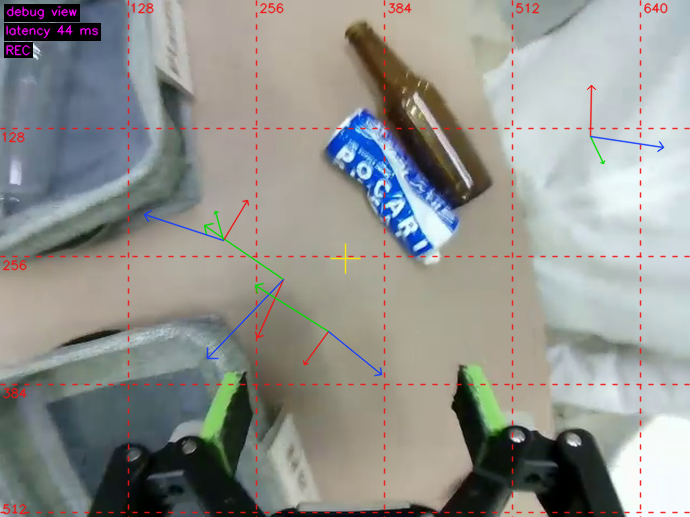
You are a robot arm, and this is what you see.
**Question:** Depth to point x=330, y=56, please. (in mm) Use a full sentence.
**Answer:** In camera coordinates, point x=330, y=56 has a depth of 339 mm.

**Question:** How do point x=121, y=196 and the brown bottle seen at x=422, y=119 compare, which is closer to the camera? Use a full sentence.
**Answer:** Between point x=121, y=196 and the brown bottle seen at x=422, y=119, the one closer to the camera is point x=121, y=196.

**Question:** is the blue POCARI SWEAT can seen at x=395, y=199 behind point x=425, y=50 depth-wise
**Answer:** No

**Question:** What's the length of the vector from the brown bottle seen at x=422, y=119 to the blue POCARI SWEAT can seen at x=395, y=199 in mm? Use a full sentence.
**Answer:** The real-world distance between the brown bottle seen at x=422, y=119 and the blue POCARI SWEAT can seen at x=395, y=199 is approximately 78 mm.

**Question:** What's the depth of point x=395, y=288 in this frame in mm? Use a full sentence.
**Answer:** The depth at point x=395, y=288 is 346 mm.

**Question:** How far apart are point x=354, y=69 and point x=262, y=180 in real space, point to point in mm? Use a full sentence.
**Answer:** Taking depth into account, point x=354, y=69 and point x=262, y=180 are 145 mm apart.

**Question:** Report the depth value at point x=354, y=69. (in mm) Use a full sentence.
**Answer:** From where the picture was taken, point x=354, y=69 is about 345 mm away.

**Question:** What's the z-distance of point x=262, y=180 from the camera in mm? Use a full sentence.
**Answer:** Measured from the camera, point x=262, y=180 is 320 mm away.

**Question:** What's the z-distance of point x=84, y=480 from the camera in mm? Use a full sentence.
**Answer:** The camera sees point x=84, y=480 at a depth of 263 mm.

